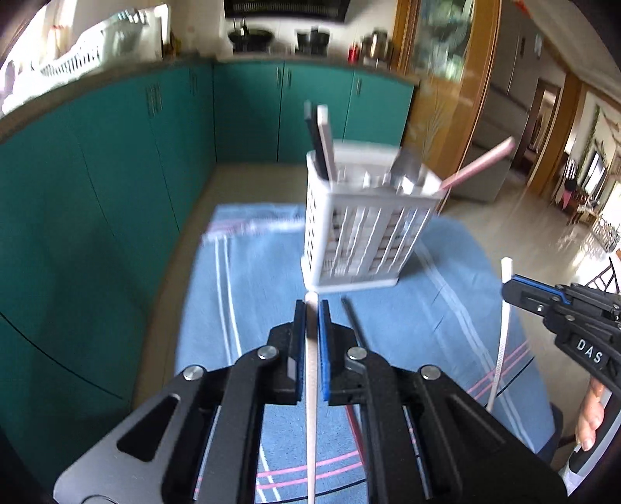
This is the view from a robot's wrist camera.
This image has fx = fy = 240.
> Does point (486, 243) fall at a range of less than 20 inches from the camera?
No.
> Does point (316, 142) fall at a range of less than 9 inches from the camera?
Yes.
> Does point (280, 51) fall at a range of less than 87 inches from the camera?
Yes.
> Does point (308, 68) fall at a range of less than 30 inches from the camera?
No.
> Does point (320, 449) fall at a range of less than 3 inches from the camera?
No.
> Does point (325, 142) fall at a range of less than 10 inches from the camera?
Yes.
